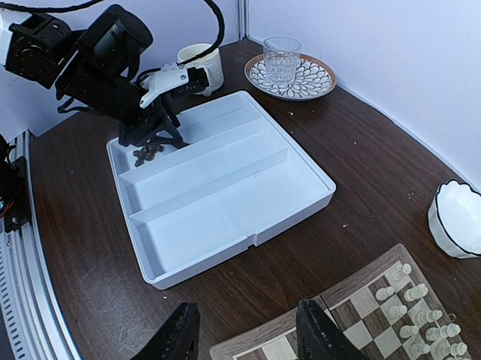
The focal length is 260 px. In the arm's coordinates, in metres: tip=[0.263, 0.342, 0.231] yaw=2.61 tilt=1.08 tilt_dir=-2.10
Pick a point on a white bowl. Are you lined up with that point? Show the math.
White bowl: pixel (454, 217)
Going straight down, the gripper lands at: (251, 336)
Error right in the picture ≈ 0.358 m
Error up in the picture ≈ 0.137 m
Picture right, in the arm's axes = (cos(yaw), sin(yaw)) = (cos(2.61), sin(2.61)) = (-0.862, 0.507)
Picture up, in the arm's axes = (-sin(yaw), cos(yaw)) = (-0.507, -0.862)
Move = error right × picture right + error up × picture up = 0.358 × (-0.862, 0.507) + 0.137 × (-0.507, -0.862) = (-0.378, 0.063) m
New position = tip + move = (0.263, 0.342) + (-0.378, 0.063) = (-0.115, 0.405) m
Length of the move = √((-0.378)² + 0.063²) = 0.383 m
Lined up (within 0.02 m)? 0.383 ≥ 0.02, so no
